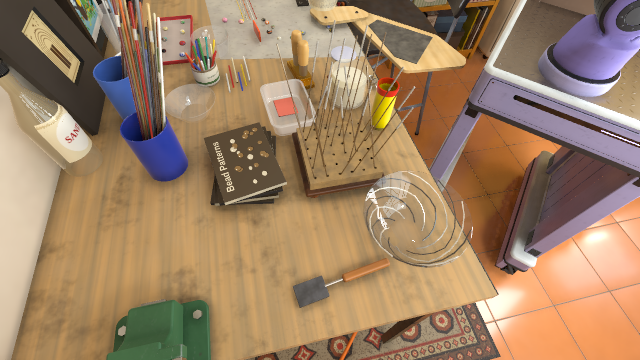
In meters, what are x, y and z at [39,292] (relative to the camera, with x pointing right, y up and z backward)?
(-0.566, -0.227, -0.652)

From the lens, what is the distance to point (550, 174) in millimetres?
1636

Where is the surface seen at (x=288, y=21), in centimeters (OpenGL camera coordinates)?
(-11.9, 60.0, -122.2)

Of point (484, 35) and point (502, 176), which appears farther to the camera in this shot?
point (484, 35)

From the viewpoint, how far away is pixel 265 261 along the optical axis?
2.304ft

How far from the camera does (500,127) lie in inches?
82.67

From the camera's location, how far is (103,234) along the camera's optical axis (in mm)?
725

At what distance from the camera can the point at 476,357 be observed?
1348 millimetres

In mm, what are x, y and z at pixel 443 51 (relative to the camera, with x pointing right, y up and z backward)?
(431, 448, -1126)

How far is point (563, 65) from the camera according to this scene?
845 millimetres

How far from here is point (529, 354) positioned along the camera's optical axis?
4.479ft

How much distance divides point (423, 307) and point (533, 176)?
135.6cm

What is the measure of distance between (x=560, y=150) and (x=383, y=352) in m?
1.305

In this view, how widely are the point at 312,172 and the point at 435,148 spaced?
4.730 feet

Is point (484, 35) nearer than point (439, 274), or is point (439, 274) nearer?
point (439, 274)

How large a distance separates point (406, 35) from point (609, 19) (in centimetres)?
57.7

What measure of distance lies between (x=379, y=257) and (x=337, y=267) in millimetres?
97

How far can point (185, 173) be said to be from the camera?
82.4 centimetres

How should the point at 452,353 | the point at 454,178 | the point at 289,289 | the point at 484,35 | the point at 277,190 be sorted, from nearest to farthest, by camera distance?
the point at 289,289 → the point at 277,190 → the point at 452,353 → the point at 454,178 → the point at 484,35

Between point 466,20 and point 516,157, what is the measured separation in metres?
1.062

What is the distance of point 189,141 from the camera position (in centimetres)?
88.3

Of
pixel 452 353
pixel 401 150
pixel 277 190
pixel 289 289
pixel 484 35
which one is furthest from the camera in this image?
pixel 484 35

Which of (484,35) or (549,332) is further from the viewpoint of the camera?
(484,35)
